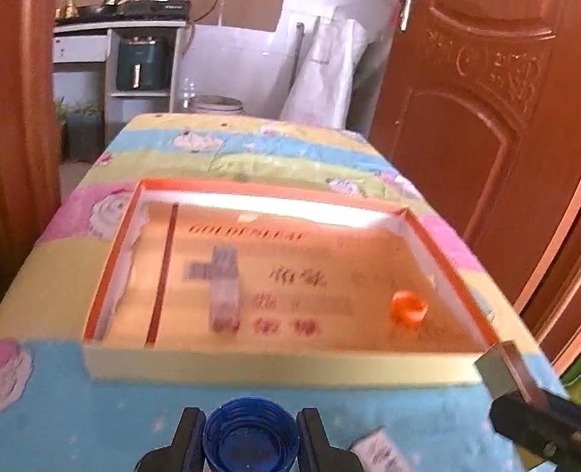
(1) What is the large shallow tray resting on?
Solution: It is resting on a table covering with colourful stripes and printed figures.
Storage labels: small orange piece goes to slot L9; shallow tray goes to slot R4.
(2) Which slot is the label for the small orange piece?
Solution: The small orange piece goes to slot L9.
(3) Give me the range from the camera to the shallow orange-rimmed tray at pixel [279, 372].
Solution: 21.4 centimeters.
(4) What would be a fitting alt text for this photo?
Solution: A shallow wooden-looking tray with an orange rim sits on a colourful striped table covering, with a carved brown door behind it.
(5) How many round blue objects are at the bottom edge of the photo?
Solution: There is one round blue object at the bottom edge.
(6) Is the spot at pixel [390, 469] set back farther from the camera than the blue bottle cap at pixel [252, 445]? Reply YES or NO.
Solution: YES.
